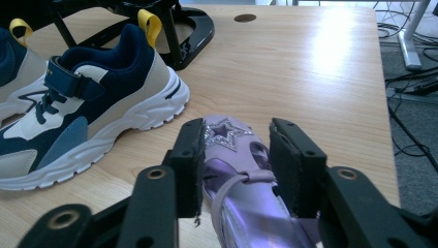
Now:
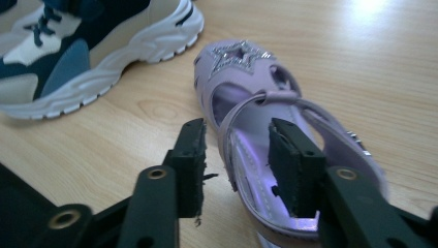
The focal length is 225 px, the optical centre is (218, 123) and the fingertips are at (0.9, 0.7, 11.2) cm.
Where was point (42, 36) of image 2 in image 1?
[46, 115]
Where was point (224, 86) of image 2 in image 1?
[213, 162]
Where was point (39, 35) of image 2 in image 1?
[43, 114]
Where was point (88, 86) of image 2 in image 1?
[83, 155]
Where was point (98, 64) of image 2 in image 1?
[95, 135]
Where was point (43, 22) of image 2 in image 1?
[48, 102]
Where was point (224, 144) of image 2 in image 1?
[218, 220]
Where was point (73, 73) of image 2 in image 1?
[71, 145]
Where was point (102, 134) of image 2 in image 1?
[96, 203]
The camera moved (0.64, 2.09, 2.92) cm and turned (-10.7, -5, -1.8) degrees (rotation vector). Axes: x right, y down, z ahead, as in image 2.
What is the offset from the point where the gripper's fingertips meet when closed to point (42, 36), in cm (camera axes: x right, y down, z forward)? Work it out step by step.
In image 1: (46, 115)
Lens distortion: small
Without the rotation = (46, 115) rotated by (10.7, 5, 1.8) degrees = (72, 69)
Shift in y = 69 - 36 = 33 px
Pixels from centre = 69 - 123 = -54 px
Depth = (focal length * move down - pixels from centre * move ahead) / shift = (225 * 2.09 - (-54) * 2.92) / 33 = (470.25 - (-157.68)) / 33 = 627.93 / 33 = 19.0 cm
Right of the camera = (x - centre x) * depth / focal length = (42 - 218) * 19.0 / 225 = -14.9 cm
Down from the camera = (y - centre y) * depth / focal length = (36 - 123) * 19.0 / 225 = -7.3 cm
From the fingertips = (right, down, depth) - fingertips = (-14.9, -7.3, 19.0) - (0.9, 0.7, 11.2) = (-15.8, -8.0, 7.8) cm
Would closing now pinch that exact spot? no
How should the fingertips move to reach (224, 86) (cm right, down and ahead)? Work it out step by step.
In image 1: (213, 162)
Lens distortion: small
Without the rotation = (213, 162) rotated by (10.7, 5, 1.8) degrees = (232, 120)
Shift in y = 120 - 86 = 34 px
Pixels from centre = 120 - 123 = -3 px
Depth = (focal length * move down - pixels from centre * move ahead) / shift = (225 * 2.09 - (-3) * 2.92) / 34 = (470.25 - (-8.76)) / 34 = 479.01 / 34 = 14.1 cm
Right of the camera = (x - centre x) * depth / focal length = (224 - 218) * 14.1 / 225 = 0.4 cm
Down from the camera = (y - centre y) * depth / focal length = (86 - 123) * 14.1 / 225 = -2.3 cm
From the fingertips = (right, down, depth) - fingertips = (0.4, -2.3, 14.1) - (0.9, 0.7, 11.2) = (-0.5, -3.0, 2.9) cm
Would closing now pinch that exact spot? no
